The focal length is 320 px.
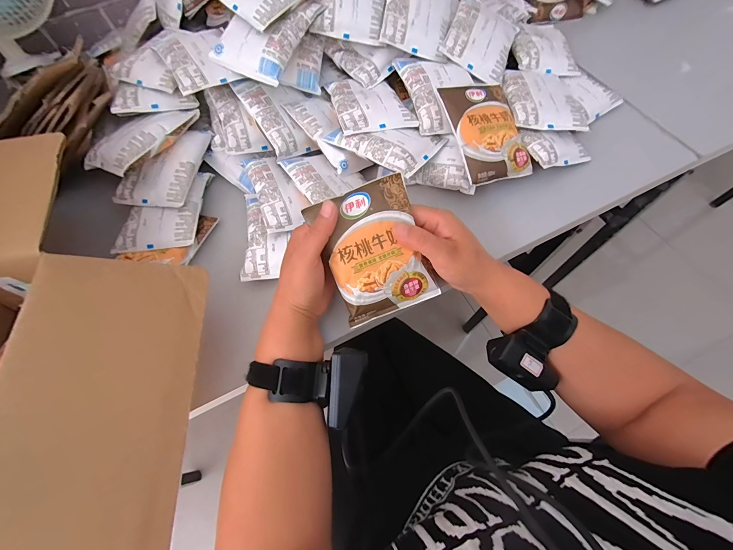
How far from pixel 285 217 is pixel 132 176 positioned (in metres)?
0.21

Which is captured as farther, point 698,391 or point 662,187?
point 662,187

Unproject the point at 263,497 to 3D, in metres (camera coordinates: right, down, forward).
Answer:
(-0.079, 0.170, 0.243)

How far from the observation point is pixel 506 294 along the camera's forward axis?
1.015 feet

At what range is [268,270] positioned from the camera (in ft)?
1.20

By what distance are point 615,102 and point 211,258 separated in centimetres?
60.0

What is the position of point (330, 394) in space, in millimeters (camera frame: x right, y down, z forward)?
(-33, 111, 293)

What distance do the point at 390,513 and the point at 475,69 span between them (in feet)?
1.97

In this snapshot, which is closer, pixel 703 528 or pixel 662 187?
pixel 703 528

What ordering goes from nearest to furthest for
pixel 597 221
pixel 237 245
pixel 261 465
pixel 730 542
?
pixel 730 542
pixel 261 465
pixel 237 245
pixel 597 221

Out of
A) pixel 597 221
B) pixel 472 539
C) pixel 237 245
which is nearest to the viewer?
pixel 472 539

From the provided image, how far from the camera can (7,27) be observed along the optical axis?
0.48 meters

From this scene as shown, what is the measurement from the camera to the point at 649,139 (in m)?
0.45

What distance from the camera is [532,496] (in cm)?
23.1

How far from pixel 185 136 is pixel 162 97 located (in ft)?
0.18

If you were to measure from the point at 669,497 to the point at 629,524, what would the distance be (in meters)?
0.03

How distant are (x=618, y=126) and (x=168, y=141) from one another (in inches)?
24.62

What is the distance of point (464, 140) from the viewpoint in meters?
0.38

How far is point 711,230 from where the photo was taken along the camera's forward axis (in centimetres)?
140.4

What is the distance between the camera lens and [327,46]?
0.43 meters

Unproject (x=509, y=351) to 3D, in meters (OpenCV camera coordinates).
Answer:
(0.137, 0.073, 0.306)

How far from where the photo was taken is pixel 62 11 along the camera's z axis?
1.944 feet

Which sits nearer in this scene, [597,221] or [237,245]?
[237,245]
